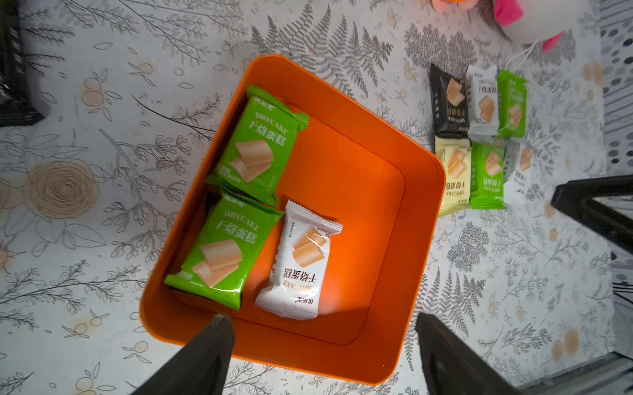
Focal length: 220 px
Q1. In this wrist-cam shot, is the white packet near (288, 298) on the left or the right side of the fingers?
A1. Left.

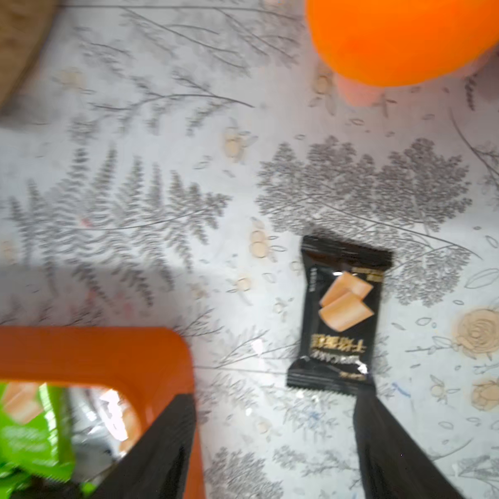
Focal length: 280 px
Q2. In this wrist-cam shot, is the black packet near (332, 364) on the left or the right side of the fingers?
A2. Right.

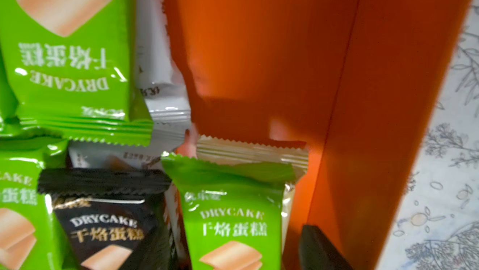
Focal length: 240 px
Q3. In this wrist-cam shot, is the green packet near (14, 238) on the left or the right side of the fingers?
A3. Left.

